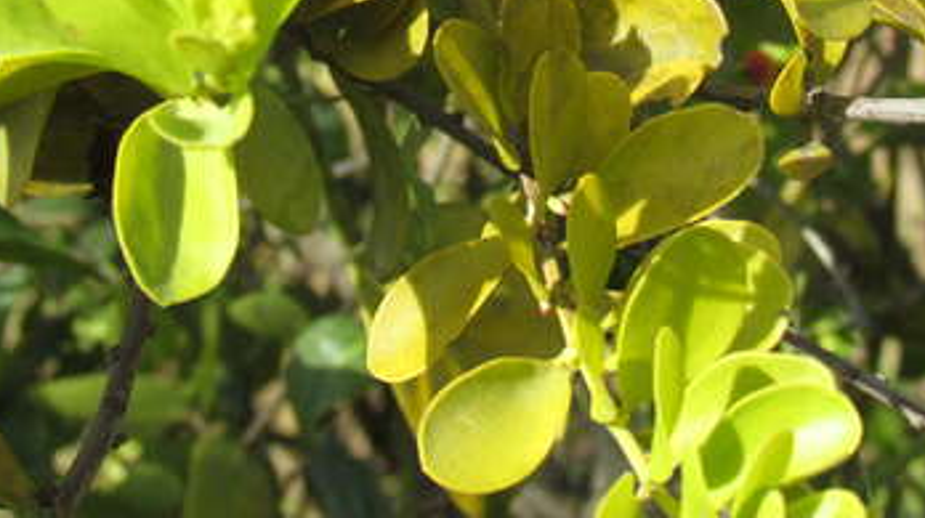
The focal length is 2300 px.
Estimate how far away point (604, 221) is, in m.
0.35
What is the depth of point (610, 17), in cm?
37.7
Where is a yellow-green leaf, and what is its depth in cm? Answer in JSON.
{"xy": [495, 423], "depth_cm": 34.6}
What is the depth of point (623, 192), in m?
0.36
